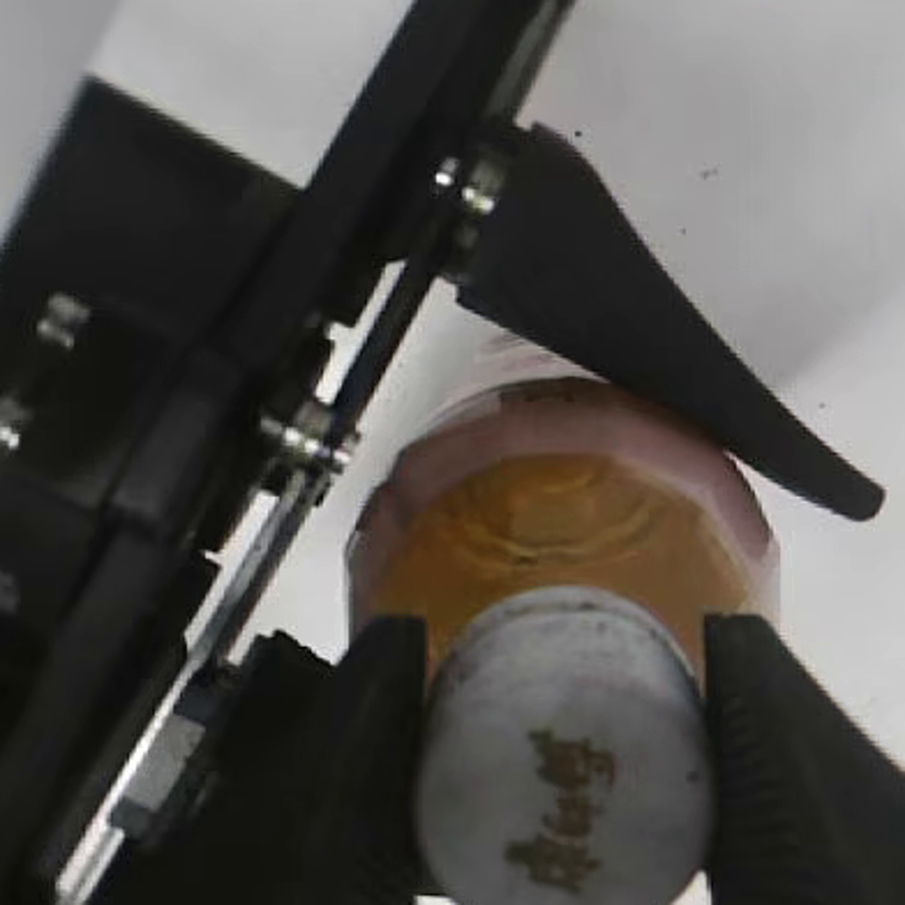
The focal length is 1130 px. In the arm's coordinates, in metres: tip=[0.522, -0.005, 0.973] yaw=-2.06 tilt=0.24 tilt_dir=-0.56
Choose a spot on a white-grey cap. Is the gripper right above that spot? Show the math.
White-grey cap: pixel (564, 767)
Where the gripper would land: (569, 707)
Gap right in the image ~ -0.001 m
Gap up in the image ~ 0.003 m
Image right, in the arm's axes = (cos(yaw), sin(yaw)) = (cos(-2.06), sin(-2.06)) = (-0.470, -0.883)
Image up, in the arm's axes = (-sin(yaw), cos(yaw)) = (0.883, -0.470)
Move = gap right * image right + gap up * image up = -0.001 * (-0.470, -0.883) + 0.003 * (0.883, -0.470) = (0.003, -0.001) m
New position = tip + move = (0.522, -0.005) + (0.003, -0.001) = (0.525, -0.006) m
Distance to move = sqrt(0.003**2 + (-0.001)**2) = 0.003 m
Lined up (within 0.02 m)? 0.003 < 0.02, so yes
